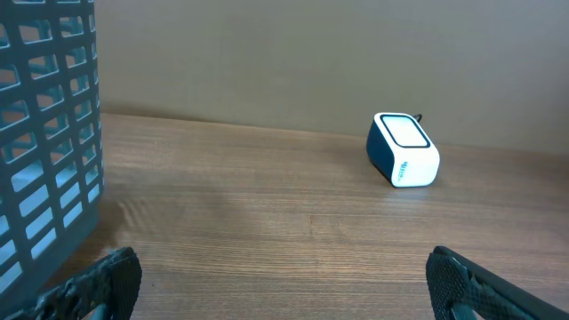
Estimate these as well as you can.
Q: Please tell me the depth of the small white barcode scanner as seen from the camera. (Unit: meters) Reply in plain English.
A: In this image, the depth of the small white barcode scanner is roughly 0.457 metres.
Q: how long is the thing, the small white barcode scanner
(Unit: meters) Reply in plain English.
A: Tip to tip, the small white barcode scanner measures about 0.145 metres.
Q: Do you know how wide the small white barcode scanner is, in meters? Reply in plain English.
A: Measured across, the small white barcode scanner comes to 0.101 metres.
